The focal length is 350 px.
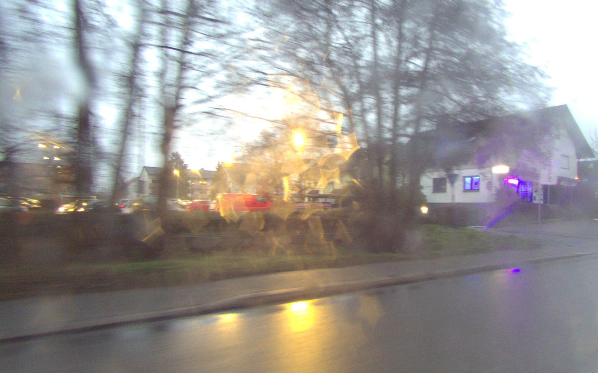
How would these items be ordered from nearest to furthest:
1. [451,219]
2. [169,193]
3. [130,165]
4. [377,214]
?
[130,165] < [169,193] < [377,214] < [451,219]

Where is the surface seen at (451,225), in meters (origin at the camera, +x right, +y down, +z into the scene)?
(7.75, 1.92, 17.61)

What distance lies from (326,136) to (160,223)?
9685 mm

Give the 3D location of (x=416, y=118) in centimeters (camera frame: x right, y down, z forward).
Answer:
(315, -174, 939)

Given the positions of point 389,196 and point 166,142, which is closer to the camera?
point 166,142

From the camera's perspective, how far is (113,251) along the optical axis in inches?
326

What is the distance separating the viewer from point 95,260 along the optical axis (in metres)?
7.80

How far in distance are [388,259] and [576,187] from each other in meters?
36.9

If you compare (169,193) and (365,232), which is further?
(365,232)

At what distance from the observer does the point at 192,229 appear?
13.2 metres

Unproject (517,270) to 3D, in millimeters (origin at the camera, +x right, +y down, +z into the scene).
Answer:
(5072, 1889, 8024)

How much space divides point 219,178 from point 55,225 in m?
56.1

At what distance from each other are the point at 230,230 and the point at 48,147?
7.09 m

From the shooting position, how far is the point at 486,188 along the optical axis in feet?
77.3

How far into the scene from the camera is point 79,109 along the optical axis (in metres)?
8.43

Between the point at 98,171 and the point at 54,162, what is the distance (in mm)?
843

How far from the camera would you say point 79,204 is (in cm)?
828

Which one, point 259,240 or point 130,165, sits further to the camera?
point 259,240

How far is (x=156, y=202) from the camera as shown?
8936mm

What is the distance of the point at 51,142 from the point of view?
756 centimetres

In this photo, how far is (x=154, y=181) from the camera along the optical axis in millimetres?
9036

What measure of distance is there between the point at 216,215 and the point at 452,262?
9272 millimetres

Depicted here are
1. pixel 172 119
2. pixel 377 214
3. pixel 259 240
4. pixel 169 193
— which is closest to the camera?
pixel 169 193
